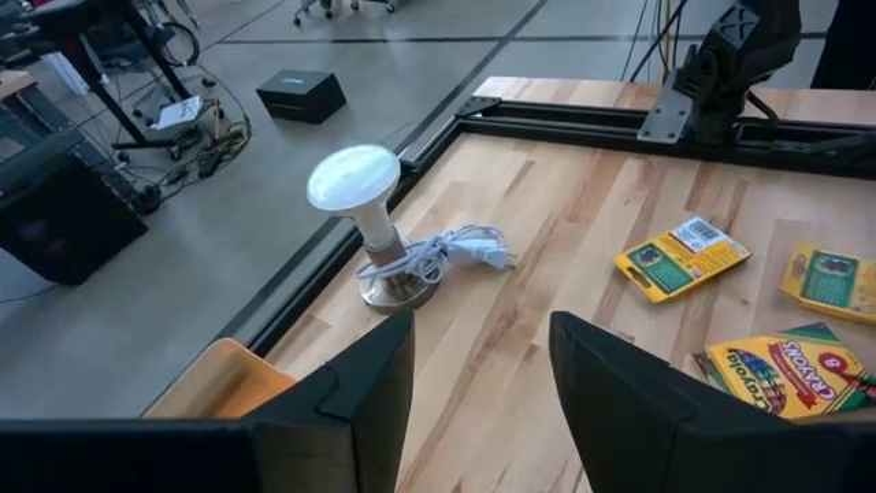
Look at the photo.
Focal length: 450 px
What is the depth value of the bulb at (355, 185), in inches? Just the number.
16

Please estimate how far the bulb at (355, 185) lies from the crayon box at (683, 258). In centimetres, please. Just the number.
34

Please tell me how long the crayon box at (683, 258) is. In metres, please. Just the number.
0.11

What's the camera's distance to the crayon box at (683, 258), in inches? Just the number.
18

